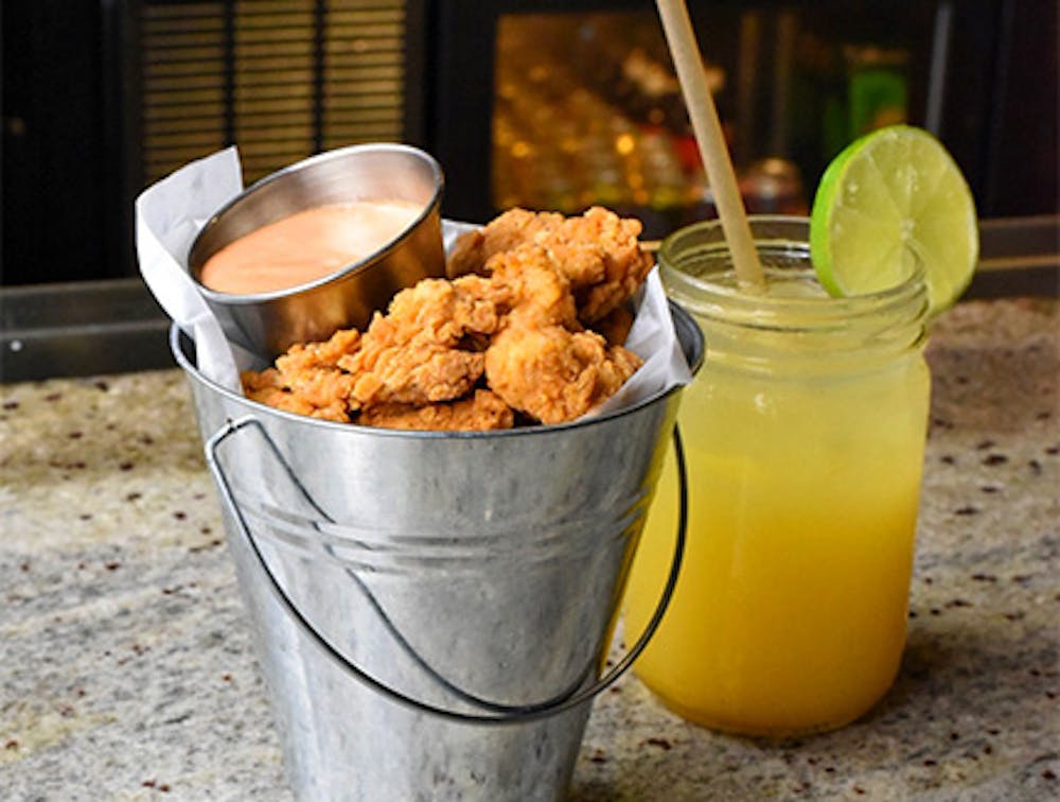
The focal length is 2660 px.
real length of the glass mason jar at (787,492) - 0.138 metres
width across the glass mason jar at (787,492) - 0.070 metres
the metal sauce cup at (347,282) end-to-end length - 0.064 metres
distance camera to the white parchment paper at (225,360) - 0.636 metres
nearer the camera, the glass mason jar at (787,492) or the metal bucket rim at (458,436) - The metal bucket rim
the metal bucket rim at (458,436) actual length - 0.121 metres
